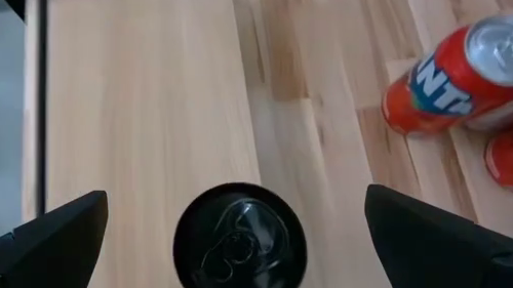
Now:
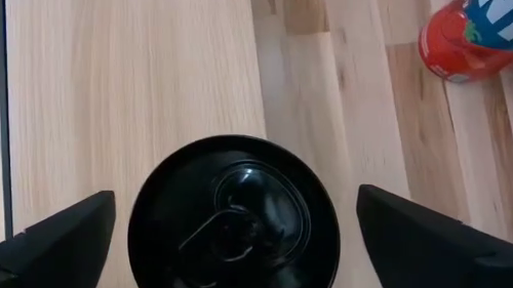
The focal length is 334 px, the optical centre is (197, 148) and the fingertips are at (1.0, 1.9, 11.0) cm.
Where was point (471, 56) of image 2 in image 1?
[420, 119]
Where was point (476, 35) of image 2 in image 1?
[419, 104]
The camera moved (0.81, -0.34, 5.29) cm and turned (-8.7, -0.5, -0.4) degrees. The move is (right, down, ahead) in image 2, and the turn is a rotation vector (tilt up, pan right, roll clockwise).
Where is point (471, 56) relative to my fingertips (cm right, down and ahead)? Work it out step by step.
Same point in image 1: (420, 119)
Lens distortion: small
Corrected for the turn = (420, 119) rotated by (8.7, 0.5, 0.4) degrees = (430, 68)
Parallax in x = 430 - 471 = -41 px
Pixels from centre = 430 - 197 = 233 px
Depth = (focal length * move right - pixels from centre * move ahead) / parallax = (334 * 0.81 - 233 * 5.29) / (-41) = (270.54 - 1232.57) / (-41) = -962.03 / (-41) = 23.5 cm
Right of the camera ~ 19.6 cm
Down from the camera ~ -6.5 cm
From the fingertips = (right, down, depth) - fingertips = (19.6, -6.5, 23.5) - (1.0, 1.9, 11.0) = (18.6, -8.4, 12.5) cm
Between the fingers? no
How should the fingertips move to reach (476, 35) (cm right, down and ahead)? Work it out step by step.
Same point in image 1: (419, 104)
Lens distortion: small
Corrected for the turn = (419, 104) rotated by (8.7, 0.5, 0.4) degrees = (431, 52)
Parallax in x = 431 - 476 = -45 px
Pixels from centre = 431 - 197 = 234 px
Depth = (focal length * move right - pixels from centre * move ahead) / parallax = (334 * 0.81 - 234 * 5.29) / (-45) = (270.54 - 1237.86) / (-45) = -967.32 / (-45) = 21.5 cm
Right of the camera ~ 18.3 cm
Down from the camera ~ -7.4 cm
From the fingertips = (right, down, depth) - fingertips = (18.3, -7.4, 21.5) - (1.0, 1.9, 11.0) = (17.3, -9.3, 10.5) cm
Between the fingers? no
